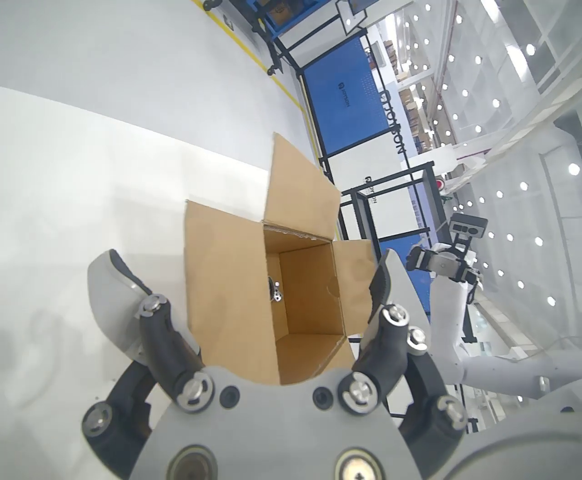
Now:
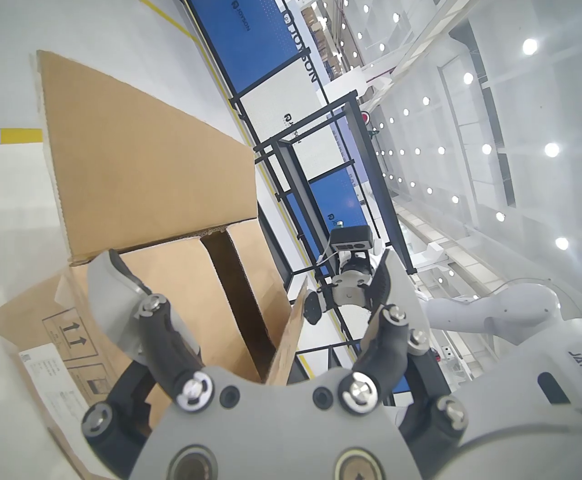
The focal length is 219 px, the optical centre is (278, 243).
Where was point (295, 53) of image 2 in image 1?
[386, 127]
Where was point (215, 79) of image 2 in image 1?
[313, 141]
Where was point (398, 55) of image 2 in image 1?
[495, 138]
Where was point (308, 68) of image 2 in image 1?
[396, 141]
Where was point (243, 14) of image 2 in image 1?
[347, 94]
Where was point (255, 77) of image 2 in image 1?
[347, 143]
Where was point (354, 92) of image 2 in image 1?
[432, 162]
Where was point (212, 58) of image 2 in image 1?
[313, 125]
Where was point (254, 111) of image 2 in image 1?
[338, 170]
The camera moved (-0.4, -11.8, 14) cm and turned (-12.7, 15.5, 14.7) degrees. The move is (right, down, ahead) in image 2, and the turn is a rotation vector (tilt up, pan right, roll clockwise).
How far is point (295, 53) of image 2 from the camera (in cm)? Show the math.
Same point in image 1: (386, 127)
Lens distortion: too large to triangulate
Estimated depth ≈ 257.2 cm
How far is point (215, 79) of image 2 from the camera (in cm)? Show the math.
Same point in image 1: (313, 141)
Lens distortion: too large to triangulate
Estimated depth ≈ 265.2 cm
